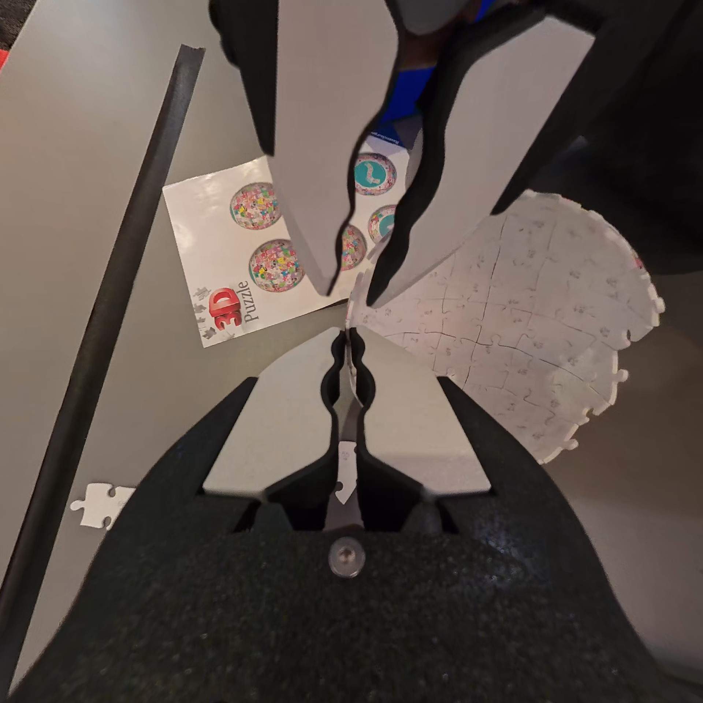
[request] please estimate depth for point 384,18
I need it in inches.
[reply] 2.4 inches.
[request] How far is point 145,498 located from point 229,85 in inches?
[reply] 14.2 inches.
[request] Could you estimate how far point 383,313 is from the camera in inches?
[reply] 7.3 inches.
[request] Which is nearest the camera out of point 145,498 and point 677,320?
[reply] Point 145,498.
